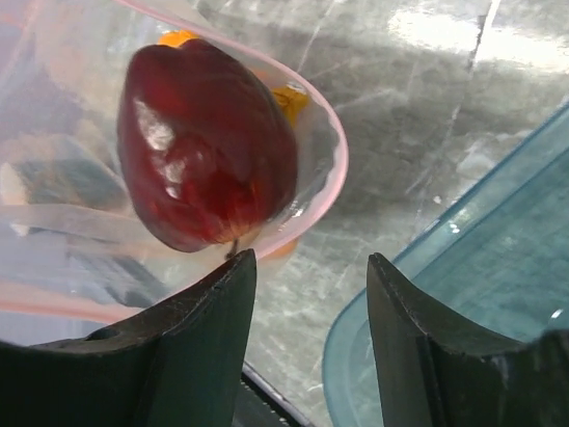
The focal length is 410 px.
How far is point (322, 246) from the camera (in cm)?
33.8
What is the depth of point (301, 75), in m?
0.317
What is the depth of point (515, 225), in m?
0.241
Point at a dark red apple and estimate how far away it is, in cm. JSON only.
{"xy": [208, 145], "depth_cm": 14.5}
